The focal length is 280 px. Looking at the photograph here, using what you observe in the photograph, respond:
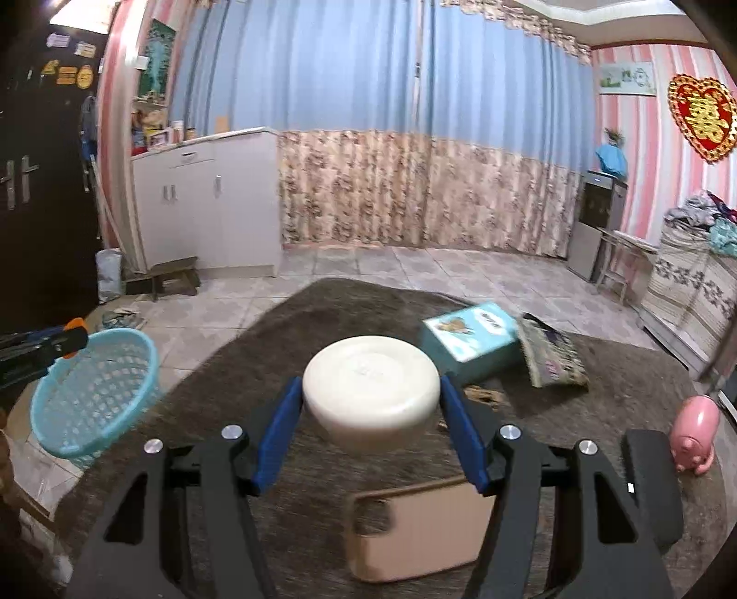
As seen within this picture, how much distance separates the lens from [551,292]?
5.809ft

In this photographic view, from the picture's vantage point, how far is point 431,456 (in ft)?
0.712

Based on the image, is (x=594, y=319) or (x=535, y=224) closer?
(x=594, y=319)

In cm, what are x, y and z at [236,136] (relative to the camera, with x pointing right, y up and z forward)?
(-74.0, 93.4, 126.1)

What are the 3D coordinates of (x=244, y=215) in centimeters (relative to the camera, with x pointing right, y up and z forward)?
(-74.0, 52.1, 151.9)

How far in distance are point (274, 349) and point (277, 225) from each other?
1.550 meters

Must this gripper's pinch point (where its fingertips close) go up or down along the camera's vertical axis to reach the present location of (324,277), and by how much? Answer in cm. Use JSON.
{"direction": "up", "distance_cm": 20.2}

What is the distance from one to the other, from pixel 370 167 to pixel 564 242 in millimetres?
2041

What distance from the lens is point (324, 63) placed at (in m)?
1.548

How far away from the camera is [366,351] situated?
12.8 cm

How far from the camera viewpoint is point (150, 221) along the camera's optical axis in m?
1.399

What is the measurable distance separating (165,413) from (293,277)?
5.131 ft

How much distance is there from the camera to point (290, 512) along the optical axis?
0.164 m

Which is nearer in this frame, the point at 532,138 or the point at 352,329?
the point at 352,329

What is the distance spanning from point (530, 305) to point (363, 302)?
1550 millimetres

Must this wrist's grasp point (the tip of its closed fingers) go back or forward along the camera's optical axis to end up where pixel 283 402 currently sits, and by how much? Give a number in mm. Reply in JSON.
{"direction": "back", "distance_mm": 35}

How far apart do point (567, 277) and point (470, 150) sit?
1.387 meters

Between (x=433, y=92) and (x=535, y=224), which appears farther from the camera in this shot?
(x=535, y=224)

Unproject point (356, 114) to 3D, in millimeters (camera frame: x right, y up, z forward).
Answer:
(-92, 1418, 1788)

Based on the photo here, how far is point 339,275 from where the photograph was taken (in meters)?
1.791

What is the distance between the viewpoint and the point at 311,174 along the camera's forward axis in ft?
6.590

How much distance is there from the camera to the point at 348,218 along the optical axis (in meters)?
2.207

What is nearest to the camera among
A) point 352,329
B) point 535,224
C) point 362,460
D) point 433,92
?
point 362,460

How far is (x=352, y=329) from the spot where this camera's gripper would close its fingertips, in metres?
0.238

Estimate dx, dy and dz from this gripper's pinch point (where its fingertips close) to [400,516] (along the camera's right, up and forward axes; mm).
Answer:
(23, -122, 38)

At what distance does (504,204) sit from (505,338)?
239.9 centimetres

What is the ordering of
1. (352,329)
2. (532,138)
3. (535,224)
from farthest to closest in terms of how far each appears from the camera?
1. (535,224)
2. (532,138)
3. (352,329)
